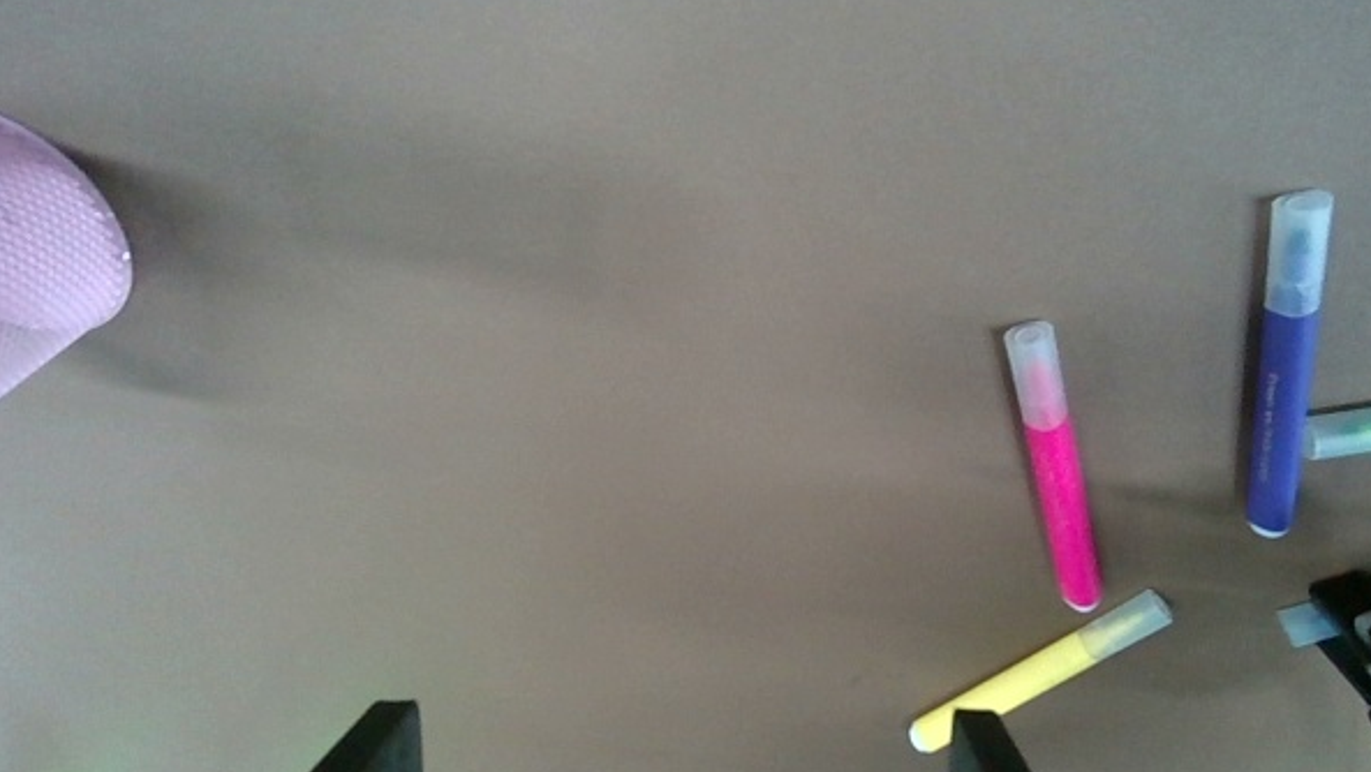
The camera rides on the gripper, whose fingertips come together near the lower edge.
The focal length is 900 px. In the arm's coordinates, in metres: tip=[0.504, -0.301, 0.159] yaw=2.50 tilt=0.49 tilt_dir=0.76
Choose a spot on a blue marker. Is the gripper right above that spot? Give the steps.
Blue marker: pixel (1298, 216)
Where the gripper would land: (750, 340)
Error right in the image ≈ 0.161 m
Error up in the image ≈ 0.049 m
Image right, in the arm's axes = (cos(yaw), sin(yaw)) = (cos(2.50), sin(2.50)) = (-0.801, 0.598)
Image up, in the arm's axes = (-sin(yaw), cos(yaw)) = (-0.598, -0.801)
Move = error right × image right + error up × image up = 0.161 × (-0.801, 0.598) + 0.049 × (-0.598, -0.801) = (-0.158, 0.057) m
New position = tip + move = (0.504, -0.301) + (-0.158, 0.057) = (0.346, -0.244) m
Length of the move = √((-0.158)² + 0.057²) = 0.168 m
Lined up (within 0.02 m)? 0.168 ≥ 0.02, so no
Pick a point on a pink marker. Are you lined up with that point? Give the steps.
Pink marker: pixel (1029, 343)
Where the gripper would land: (750, 340)
Error right in the image ≈ 0.091 m
Error up in the image ≈ 0.003 m
Image right, in the arm's axes = (cos(yaw), sin(yaw)) = (cos(2.50), sin(2.50)) = (-0.801, 0.598)
Image up, in the arm's axes = (-sin(yaw), cos(yaw)) = (-0.598, -0.801)
Move = error right × image right + error up × image up = 0.091 × (-0.801, 0.598) + 0.003 × (-0.598, -0.801) = (-0.075, 0.052) m
New position = tip + move = (0.504, -0.301) + (-0.075, 0.052) = (0.429, -0.249) m
Length of the move = √((-0.075)² + 0.052²) = 0.091 m
Lined up (within 0.02 m)? 0.091 ≥ 0.02, so no
